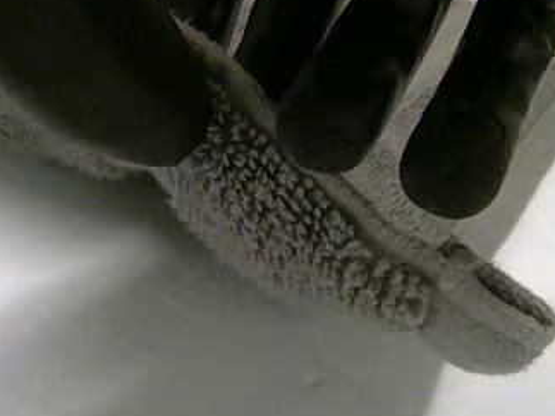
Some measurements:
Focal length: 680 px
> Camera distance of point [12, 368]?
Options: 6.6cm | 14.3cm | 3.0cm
14.3cm
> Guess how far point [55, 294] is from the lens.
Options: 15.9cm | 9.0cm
15.9cm
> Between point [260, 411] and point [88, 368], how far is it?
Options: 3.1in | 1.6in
1.6in
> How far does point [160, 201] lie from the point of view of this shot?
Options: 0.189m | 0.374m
0.189m
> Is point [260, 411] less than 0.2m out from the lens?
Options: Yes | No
Yes
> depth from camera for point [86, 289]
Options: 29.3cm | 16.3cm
16.3cm
